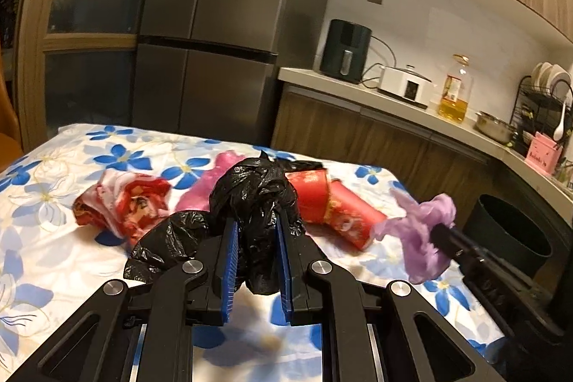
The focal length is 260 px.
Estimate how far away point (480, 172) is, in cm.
74.5
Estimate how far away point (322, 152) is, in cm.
101.7
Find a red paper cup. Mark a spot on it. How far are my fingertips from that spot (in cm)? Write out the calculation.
Where the fingertips would meet: at (257, 222), depth ≈ 13.1 cm
Red paper cup: at (349, 215), depth ≈ 28.6 cm
Forward = object depth - fingertip depth = 28.6 - 13.1 = 15.5 cm
Right of the fingertips ≈ 10.7 cm
Down from the fingertips ≈ 3.6 cm
Distance = √(forward² + right² + down²) = √(15.5² + 10.7² + 3.6²) = 19.2 cm
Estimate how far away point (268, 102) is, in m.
0.980
